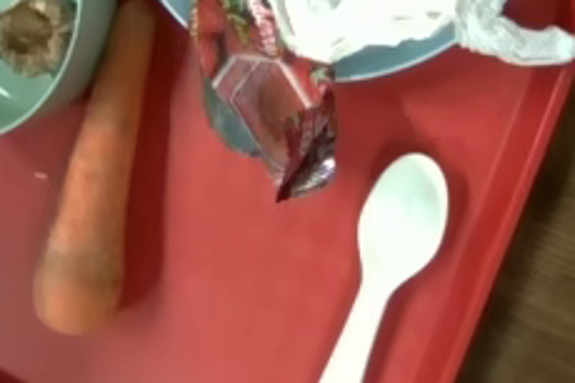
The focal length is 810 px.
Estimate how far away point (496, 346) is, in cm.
32.0
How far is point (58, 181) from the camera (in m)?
0.380
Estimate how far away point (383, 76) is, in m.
0.306
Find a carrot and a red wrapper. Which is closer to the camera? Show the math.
Carrot: pixel (83, 256), depth ≈ 33.8 cm
Red wrapper: pixel (261, 101), depth ≈ 30.4 cm
Depths: 30.4 < 33.8
Answer: red wrapper
